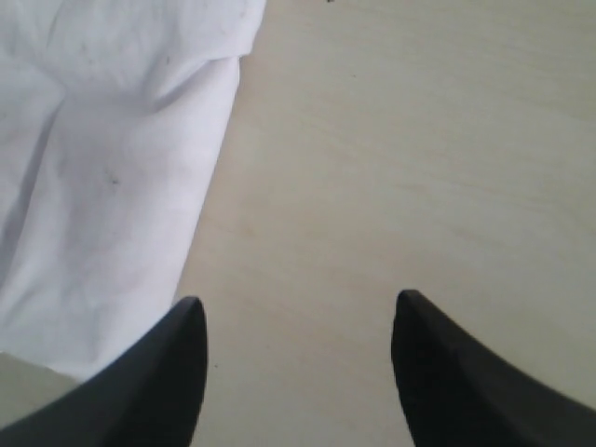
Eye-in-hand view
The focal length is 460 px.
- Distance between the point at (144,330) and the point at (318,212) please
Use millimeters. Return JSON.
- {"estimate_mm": 122}
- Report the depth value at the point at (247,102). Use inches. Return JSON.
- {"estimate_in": 10.0}
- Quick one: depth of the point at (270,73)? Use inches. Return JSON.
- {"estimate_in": 9.9}
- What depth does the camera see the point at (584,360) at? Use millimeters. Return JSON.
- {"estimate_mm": 189}
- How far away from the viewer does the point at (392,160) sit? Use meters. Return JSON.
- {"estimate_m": 0.224}
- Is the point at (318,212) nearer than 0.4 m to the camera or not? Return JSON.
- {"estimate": true}
